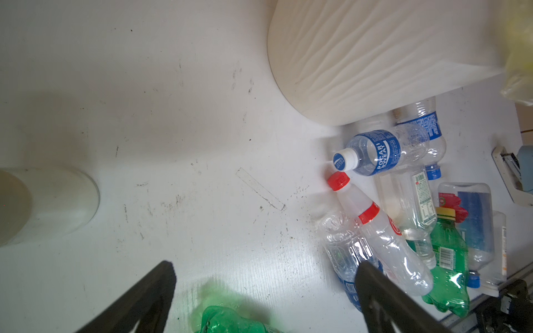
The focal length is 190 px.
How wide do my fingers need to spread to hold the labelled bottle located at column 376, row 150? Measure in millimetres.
~57 millimetres

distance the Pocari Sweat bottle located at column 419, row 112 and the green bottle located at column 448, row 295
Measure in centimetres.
~28.6 centimetres

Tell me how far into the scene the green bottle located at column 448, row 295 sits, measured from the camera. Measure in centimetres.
~30.3 centimetres

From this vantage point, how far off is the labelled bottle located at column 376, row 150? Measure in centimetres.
~26.0 centimetres

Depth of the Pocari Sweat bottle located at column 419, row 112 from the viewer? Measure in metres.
~0.317 metres

